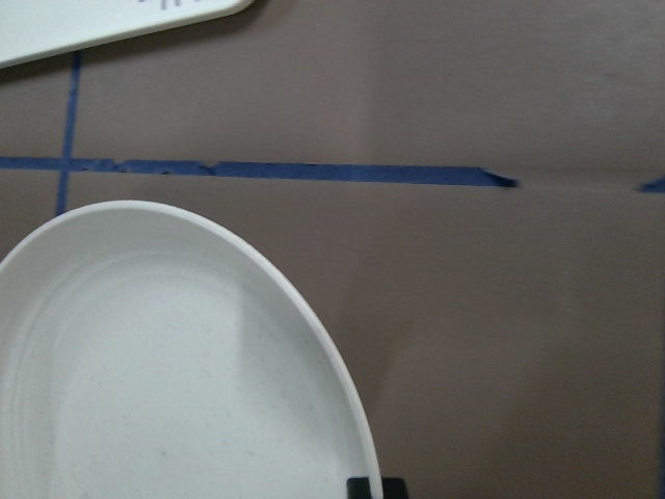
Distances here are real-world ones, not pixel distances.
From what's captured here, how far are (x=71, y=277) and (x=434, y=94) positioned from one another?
0.202 meters

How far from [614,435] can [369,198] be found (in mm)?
167

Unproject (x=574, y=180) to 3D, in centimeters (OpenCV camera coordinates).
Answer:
(11.7, -3.3, 23.5)

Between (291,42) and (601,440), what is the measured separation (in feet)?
0.903

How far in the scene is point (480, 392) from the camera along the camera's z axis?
0.805ft

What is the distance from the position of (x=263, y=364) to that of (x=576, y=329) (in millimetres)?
151

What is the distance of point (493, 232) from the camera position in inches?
9.74

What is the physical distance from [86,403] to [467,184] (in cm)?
21.1

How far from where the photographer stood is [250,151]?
0.304 metres

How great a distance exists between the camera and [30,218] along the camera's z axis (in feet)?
1.233

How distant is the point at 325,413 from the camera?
0.570 feet

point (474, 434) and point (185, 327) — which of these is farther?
point (474, 434)

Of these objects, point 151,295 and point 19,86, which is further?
point 19,86

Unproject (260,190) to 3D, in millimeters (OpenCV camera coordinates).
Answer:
(-46, -36, 300)

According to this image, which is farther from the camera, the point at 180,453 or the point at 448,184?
the point at 448,184

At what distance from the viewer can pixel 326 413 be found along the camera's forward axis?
0.173 metres

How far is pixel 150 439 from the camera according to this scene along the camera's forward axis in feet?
0.651

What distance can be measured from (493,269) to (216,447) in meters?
0.155

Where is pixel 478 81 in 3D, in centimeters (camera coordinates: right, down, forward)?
(7.7, -8.8, 25.5)

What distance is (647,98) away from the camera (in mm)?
225

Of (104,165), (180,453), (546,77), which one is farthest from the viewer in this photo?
(104,165)

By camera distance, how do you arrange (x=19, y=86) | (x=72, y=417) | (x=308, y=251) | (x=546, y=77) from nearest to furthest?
(x=72, y=417), (x=546, y=77), (x=308, y=251), (x=19, y=86)

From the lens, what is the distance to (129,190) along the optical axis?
340mm
